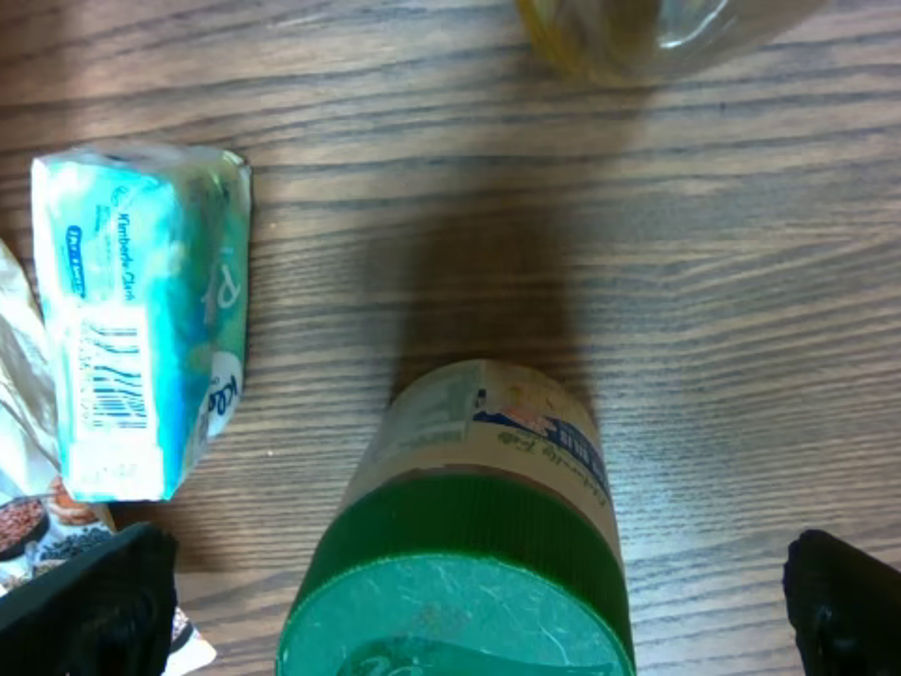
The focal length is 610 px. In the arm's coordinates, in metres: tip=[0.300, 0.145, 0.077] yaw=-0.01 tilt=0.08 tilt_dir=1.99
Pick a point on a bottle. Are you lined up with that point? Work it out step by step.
Bottle: pixel (610, 40)
Spot straight below the gripper: (495, 542)
Offset right in the image ≈ 0.024 m
Offset up in the image ≈ 0.081 m
Image right, in the arm's axes = (cos(yaw), sin(yaw)) = (cos(-0.01), sin(-0.01)) = (1.000, -0.010)
Image up, in the arm's axes = (-sin(yaw), cos(yaw)) = (0.010, 1.000)
Move = offset right × image right + offset up × image up = 0.024 × (1.000, -0.010) + 0.081 × (0.010, 1.000) = (0.025, 0.081) m
Goal = tip + move = (0.300, 0.145) + (0.025, 0.081) = (0.325, 0.226) m
Distance to move = √(0.025² + 0.081²) = 0.085 m
Lined up (within 0.02 m)? 0.085 ≥ 0.02, so no
